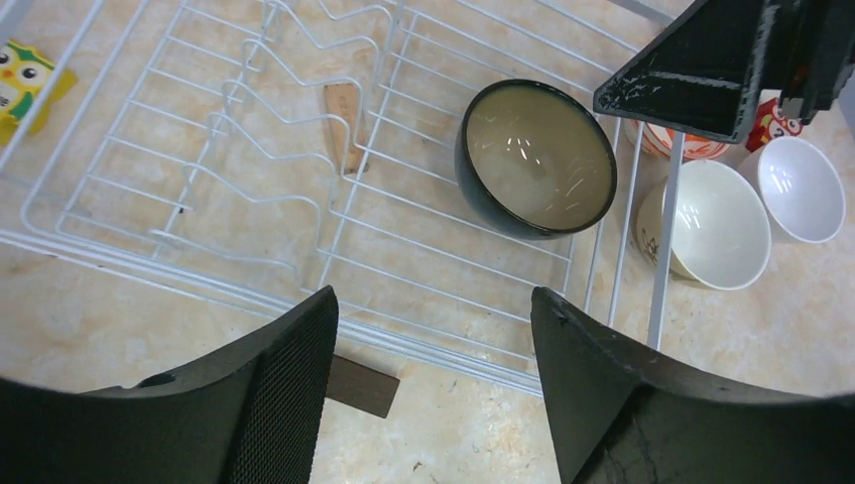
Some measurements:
How far must the end effector move forward until its tips are level with the bowl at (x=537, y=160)?
18.7 cm.

Are my finger tips less than 60 cm off from the yellow owl toy?
Yes.

Which way must you shift to be aligned with the bowl: left or right?
Right.

